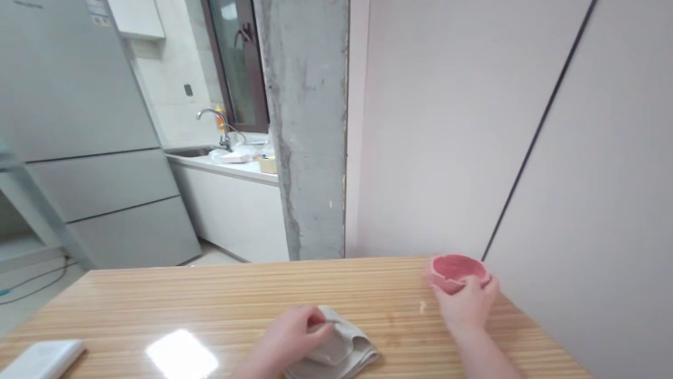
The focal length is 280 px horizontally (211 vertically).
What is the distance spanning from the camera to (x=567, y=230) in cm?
55.5

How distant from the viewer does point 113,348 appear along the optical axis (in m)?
0.377

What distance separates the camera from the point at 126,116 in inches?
50.84

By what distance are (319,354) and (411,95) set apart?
0.672 m

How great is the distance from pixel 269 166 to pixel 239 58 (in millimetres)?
1348

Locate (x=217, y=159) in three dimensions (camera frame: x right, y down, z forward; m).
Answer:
(-0.573, -0.179, 1.359)

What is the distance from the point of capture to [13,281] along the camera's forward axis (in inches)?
61.44

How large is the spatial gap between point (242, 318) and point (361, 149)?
57.1 centimetres

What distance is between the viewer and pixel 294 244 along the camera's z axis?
98.9cm

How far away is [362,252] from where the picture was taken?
0.892 meters

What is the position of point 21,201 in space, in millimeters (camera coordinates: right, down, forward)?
(-1834, 96, 1527)

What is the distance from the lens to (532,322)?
44.3 centimetres

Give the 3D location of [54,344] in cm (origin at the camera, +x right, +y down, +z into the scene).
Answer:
(-43.7, 31.3, 36.0)

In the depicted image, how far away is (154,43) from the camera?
2097 mm

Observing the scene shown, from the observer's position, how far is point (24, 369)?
304 millimetres

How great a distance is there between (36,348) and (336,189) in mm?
689
